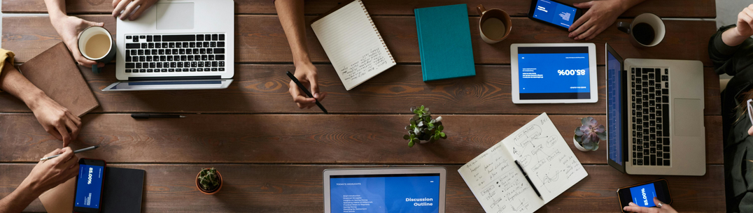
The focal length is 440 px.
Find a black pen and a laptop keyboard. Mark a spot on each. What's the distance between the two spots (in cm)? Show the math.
Black pen: at (156, 116), depth ≈ 119.0 cm
Laptop keyboard: at (175, 52), depth ≈ 119.0 cm
Gap in the image plane ≈ 17.9 cm
Depth gap = 119.0 - 119.0 = 0.0 cm
Total distance = √(gap in the image plane² + depth gap²) = √(17.9² + 0.0²) = 17.9 cm
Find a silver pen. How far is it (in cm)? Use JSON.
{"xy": [73, 152], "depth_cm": 114.2}
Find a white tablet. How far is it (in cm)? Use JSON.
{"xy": [553, 73], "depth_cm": 121.4}
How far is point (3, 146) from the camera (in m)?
1.183
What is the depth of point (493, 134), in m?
1.208
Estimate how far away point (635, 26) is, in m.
1.224
